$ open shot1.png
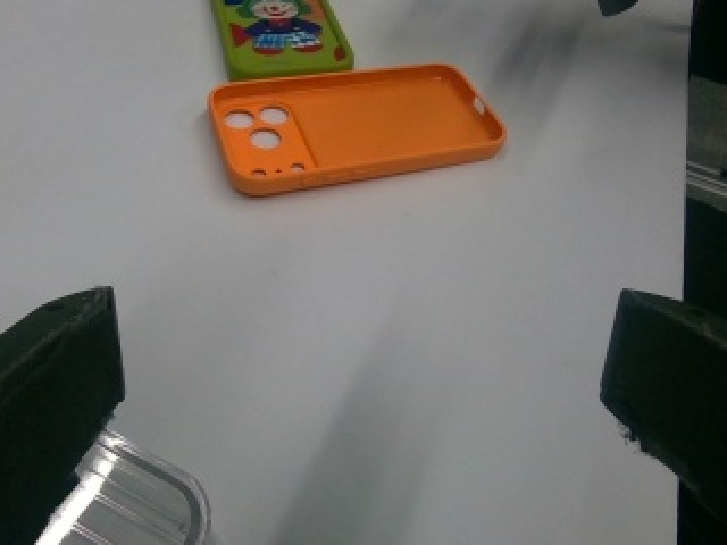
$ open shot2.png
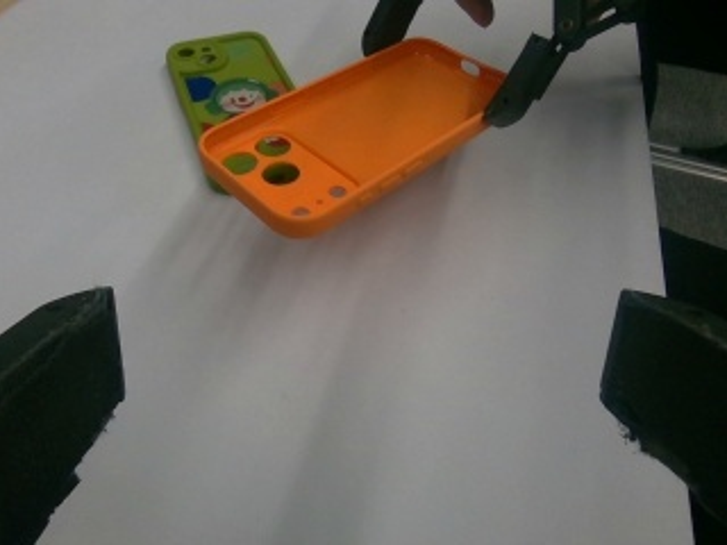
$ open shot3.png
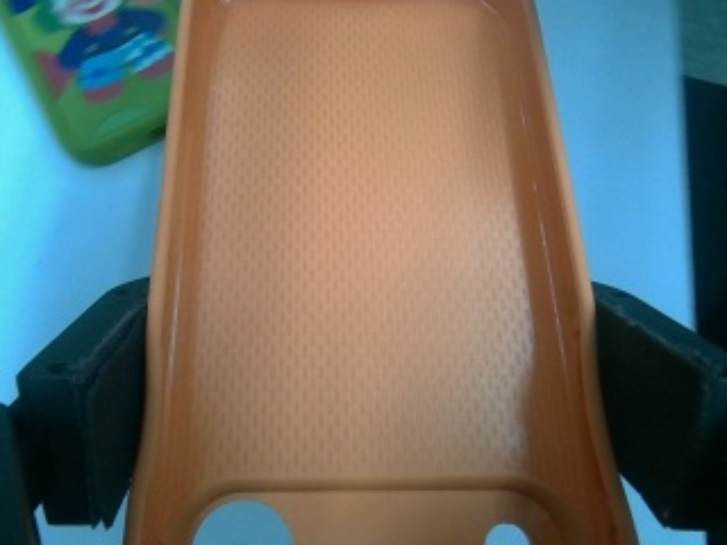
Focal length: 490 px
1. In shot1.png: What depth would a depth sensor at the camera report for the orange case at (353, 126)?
273 millimetres
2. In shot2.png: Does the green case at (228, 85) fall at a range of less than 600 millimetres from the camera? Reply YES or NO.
YES
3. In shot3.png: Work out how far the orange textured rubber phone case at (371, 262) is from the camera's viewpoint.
88 millimetres
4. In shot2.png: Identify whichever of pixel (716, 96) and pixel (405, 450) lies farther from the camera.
Pixel (716, 96)
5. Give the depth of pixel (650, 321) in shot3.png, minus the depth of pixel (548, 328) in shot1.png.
-148 millimetres
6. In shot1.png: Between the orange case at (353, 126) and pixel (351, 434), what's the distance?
169 millimetres
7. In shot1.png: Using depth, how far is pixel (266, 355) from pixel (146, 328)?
49 millimetres
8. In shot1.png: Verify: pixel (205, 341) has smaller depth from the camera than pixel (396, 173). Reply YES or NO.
YES
